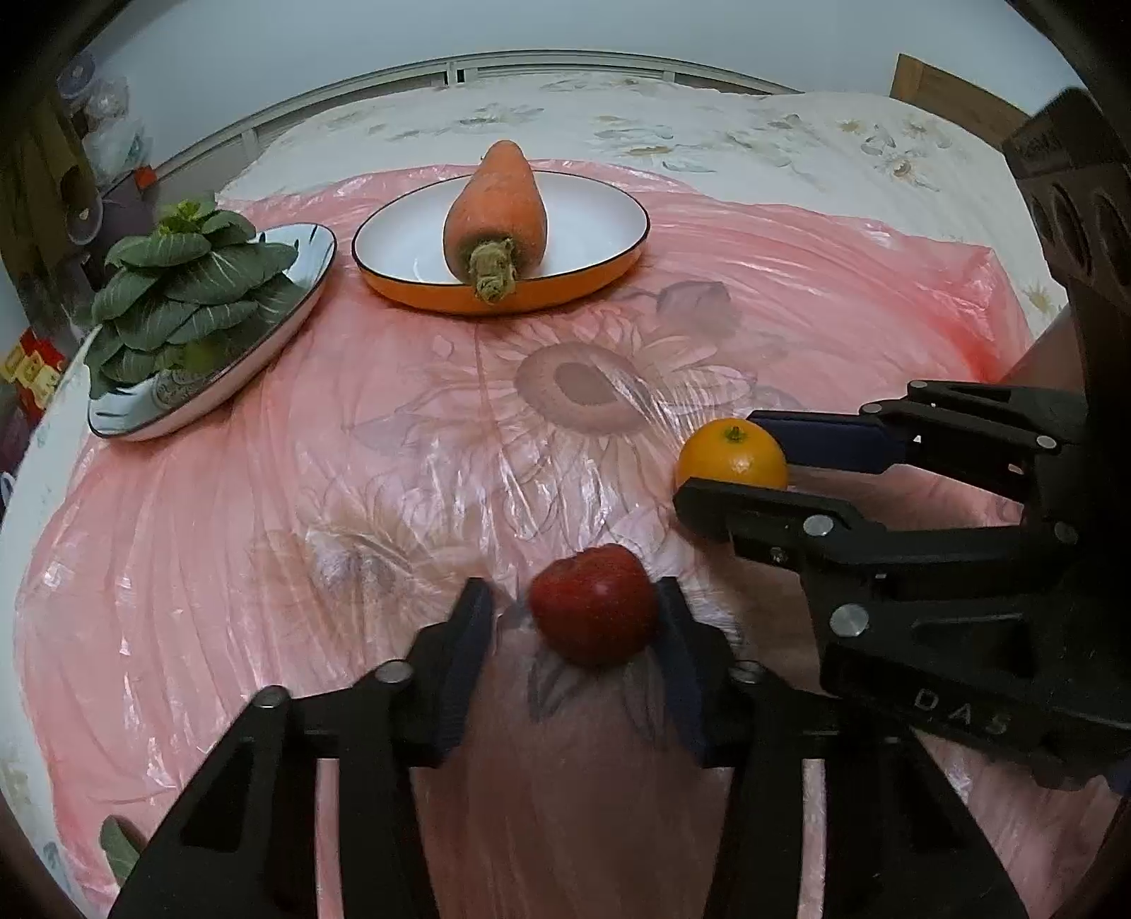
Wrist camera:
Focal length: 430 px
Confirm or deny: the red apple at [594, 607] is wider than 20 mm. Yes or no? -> yes
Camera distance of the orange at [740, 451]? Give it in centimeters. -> Around 11.7 cm.
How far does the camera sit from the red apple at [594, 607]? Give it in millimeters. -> Close to 98 mm.
